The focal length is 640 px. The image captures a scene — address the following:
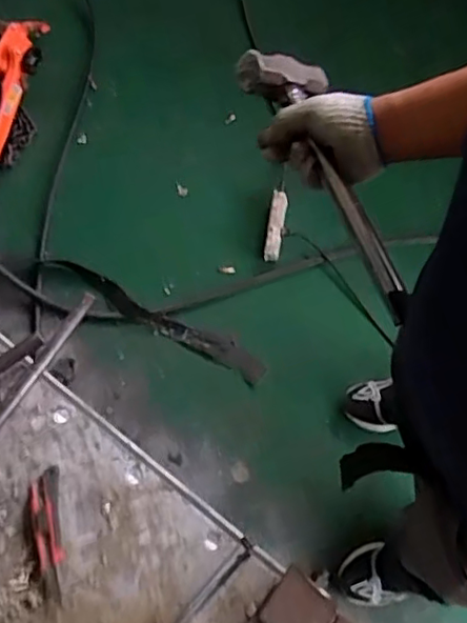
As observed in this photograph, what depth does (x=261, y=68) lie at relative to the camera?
63.2cm

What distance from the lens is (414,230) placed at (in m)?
1.50

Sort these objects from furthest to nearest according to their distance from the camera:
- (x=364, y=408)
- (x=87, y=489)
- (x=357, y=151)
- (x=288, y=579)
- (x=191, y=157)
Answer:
1. (x=191, y=157)
2. (x=364, y=408)
3. (x=87, y=489)
4. (x=288, y=579)
5. (x=357, y=151)

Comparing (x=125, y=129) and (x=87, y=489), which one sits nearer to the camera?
(x=87, y=489)

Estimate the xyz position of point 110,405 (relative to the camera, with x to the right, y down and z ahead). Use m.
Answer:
(-0.273, 0.207, 1.556)

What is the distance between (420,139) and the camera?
584mm

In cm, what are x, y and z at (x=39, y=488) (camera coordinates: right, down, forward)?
(-26.4, 24.0, 97.8)

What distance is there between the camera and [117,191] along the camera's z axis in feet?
5.78

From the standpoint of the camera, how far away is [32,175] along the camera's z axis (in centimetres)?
180.6

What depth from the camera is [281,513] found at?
4.612ft

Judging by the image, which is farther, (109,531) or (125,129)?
(125,129)

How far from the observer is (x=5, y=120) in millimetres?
1727

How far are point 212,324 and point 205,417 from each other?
0.21 metres

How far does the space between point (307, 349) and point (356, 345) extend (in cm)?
11.2

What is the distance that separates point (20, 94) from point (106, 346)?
732mm

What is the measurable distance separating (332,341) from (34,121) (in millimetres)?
1026

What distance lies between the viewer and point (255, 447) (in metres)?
1.46

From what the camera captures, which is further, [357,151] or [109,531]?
[109,531]

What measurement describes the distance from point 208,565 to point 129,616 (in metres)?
0.11

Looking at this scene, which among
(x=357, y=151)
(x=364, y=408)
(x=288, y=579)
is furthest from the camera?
(x=364, y=408)

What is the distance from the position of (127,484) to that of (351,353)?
25.16 inches

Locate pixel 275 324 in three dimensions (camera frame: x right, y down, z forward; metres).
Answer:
(0.101, 0.026, 1.506)

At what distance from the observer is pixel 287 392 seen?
4.829 ft
